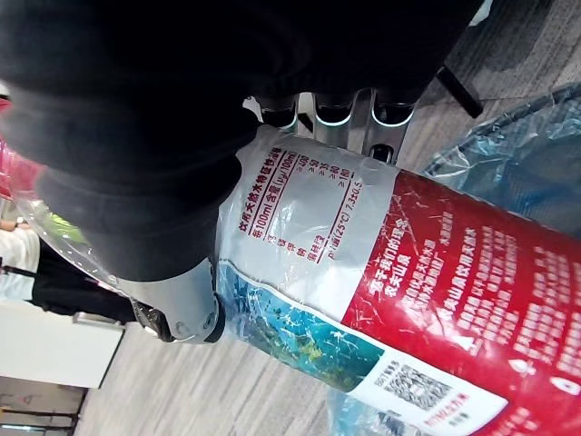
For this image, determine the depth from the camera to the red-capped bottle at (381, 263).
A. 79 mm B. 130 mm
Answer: A
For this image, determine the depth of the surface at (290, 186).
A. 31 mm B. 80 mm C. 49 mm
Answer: B
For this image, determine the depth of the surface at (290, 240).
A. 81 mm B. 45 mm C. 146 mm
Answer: A
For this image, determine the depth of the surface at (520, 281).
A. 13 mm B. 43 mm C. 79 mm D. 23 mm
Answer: C
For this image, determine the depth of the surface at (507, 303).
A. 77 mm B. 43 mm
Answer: A
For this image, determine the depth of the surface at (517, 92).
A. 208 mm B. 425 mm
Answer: B
